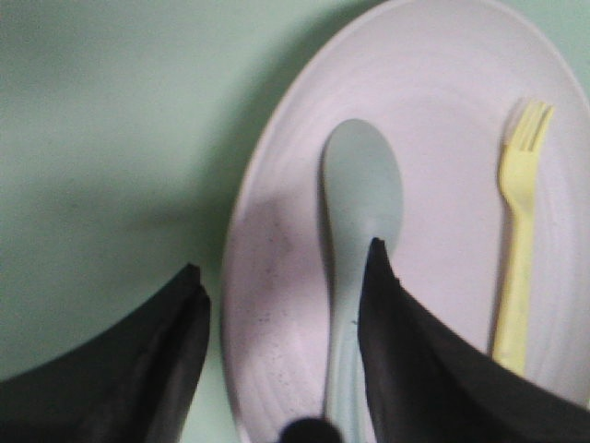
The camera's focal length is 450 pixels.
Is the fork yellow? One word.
Yes
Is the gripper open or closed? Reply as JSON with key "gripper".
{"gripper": "open"}
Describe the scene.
A pale pinkish plate sits on a greenish surface, holding a grey-green spoon and a yellow fork. Dark gripper fingers reach in from the bottom of the view.
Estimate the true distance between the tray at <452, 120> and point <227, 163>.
about 11.8 centimetres
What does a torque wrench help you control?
It helps you control how tightly a bolt or nut is fastened.
